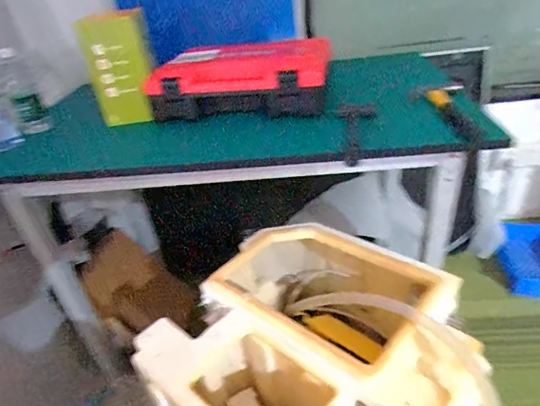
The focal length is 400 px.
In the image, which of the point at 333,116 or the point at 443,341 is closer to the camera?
the point at 443,341

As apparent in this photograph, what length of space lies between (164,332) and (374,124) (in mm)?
586

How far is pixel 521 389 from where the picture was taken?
3.404 feet

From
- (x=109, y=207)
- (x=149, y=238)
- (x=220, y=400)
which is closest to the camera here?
(x=220, y=400)

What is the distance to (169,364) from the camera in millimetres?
513

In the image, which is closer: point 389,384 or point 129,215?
point 389,384

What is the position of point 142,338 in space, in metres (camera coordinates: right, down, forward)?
(-0.178, 0.189, 0.552)

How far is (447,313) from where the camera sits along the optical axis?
0.550 metres

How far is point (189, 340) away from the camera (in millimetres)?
536

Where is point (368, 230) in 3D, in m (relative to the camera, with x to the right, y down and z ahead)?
(0.312, 0.087, 1.259)

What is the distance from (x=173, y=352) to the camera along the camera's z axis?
0.526m

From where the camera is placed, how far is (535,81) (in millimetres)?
1366

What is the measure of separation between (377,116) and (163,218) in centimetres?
76.8

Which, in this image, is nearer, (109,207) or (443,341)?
(443,341)

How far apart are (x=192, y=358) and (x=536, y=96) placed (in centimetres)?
142.4

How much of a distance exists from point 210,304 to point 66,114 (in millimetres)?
568

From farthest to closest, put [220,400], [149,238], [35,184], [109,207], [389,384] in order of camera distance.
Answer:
[149,238]
[109,207]
[35,184]
[220,400]
[389,384]

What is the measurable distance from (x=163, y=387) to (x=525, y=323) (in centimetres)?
114.5

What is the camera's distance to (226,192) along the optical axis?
133.3 centimetres

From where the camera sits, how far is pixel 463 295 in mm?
1367

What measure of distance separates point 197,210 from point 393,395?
0.971 m

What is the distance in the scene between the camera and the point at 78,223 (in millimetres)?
1150

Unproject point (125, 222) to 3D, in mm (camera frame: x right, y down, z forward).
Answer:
(-450, 61, 1232)
